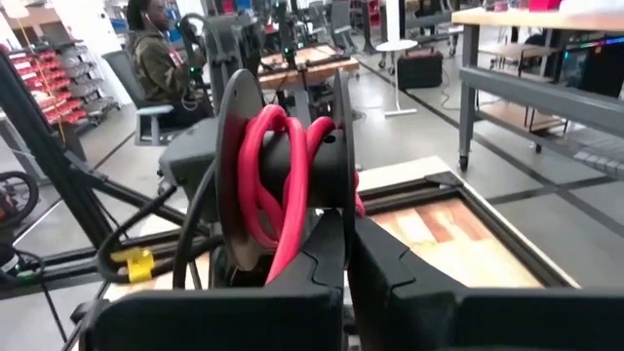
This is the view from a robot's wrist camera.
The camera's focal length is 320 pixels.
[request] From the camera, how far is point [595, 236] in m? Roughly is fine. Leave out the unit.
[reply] 1.5
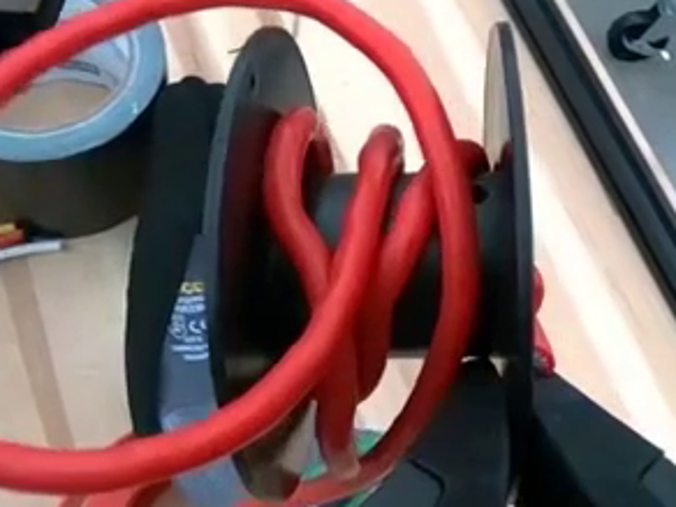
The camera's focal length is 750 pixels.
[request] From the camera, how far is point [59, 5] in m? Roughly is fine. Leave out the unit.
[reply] 0.2
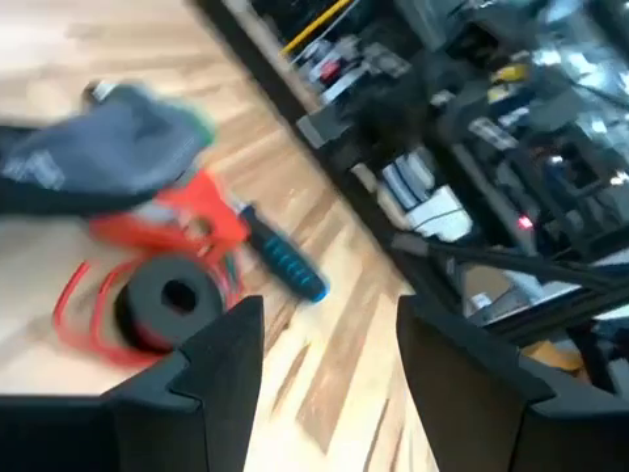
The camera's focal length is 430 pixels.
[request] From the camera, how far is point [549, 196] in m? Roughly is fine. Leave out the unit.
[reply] 3.5
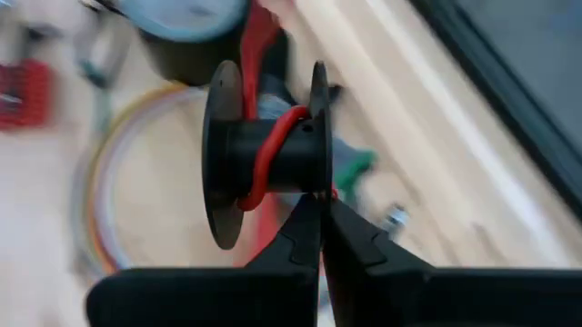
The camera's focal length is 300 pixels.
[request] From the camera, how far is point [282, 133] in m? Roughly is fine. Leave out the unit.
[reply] 0.1
